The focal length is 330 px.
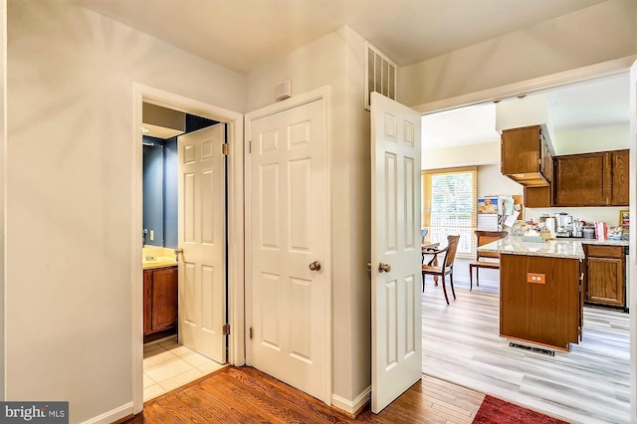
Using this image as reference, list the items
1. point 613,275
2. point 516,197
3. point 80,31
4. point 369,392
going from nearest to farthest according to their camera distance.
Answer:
point 80,31 < point 369,392 < point 613,275 < point 516,197

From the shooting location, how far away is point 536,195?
5.44m

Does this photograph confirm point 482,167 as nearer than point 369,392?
No

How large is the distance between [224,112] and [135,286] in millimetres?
1449

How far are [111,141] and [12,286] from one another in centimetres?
94

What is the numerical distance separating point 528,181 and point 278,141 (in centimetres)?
403

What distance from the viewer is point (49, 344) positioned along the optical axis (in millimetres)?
1788

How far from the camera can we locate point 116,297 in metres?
2.05

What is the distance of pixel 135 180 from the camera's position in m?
2.14

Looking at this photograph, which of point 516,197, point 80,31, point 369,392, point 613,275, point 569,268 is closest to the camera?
point 80,31

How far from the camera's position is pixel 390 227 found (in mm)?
2242

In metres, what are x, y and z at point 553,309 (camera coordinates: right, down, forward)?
(2.23, 0.92, 3.09)

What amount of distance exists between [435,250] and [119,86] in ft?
15.8

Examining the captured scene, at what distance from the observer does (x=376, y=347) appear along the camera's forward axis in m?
2.08

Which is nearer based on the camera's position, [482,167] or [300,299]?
[300,299]

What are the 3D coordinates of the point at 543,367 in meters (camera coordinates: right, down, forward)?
(1.92, 1.33, 2.79)

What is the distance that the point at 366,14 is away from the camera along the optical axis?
2000 mm

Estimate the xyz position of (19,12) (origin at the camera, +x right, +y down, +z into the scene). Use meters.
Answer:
(-1.55, -1.04, 1.70)

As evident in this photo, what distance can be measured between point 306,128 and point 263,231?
34.9 inches

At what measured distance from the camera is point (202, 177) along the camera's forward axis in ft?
9.76

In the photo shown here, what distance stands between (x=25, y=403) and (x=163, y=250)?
193 cm

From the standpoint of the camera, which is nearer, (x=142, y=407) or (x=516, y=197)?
(x=142, y=407)

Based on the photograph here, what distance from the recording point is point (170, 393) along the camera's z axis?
2375 mm
